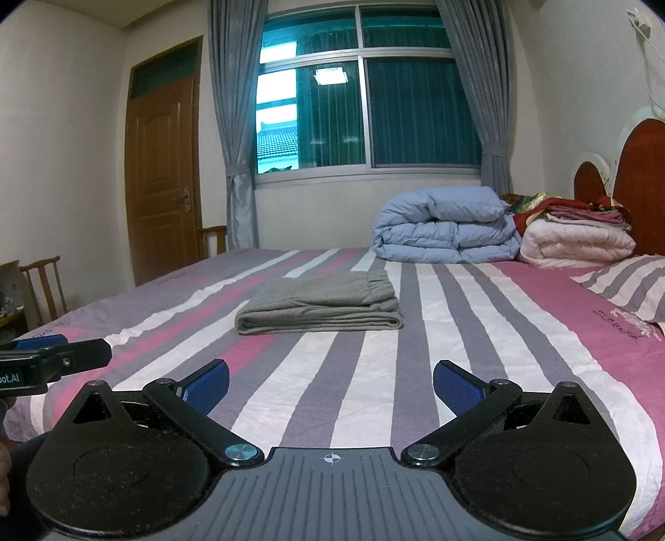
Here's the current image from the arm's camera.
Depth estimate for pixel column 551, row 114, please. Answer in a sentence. Along the camera's viewing axis, pixel column 551, row 114 is 134.6 centimetres out.
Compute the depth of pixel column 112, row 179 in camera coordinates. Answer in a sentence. The distance from the camera to pixel column 112, row 179 is 194.9 centimetres.
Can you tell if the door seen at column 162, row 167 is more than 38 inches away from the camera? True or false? True.
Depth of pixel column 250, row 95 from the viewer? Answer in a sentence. Looking through the camera, pixel column 250, row 95 is about 173.1 centimetres away.
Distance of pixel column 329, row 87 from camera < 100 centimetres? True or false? False.
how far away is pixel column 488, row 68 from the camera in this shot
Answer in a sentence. The distance between the lens and pixel column 488, row 68 is 145.3 centimetres.
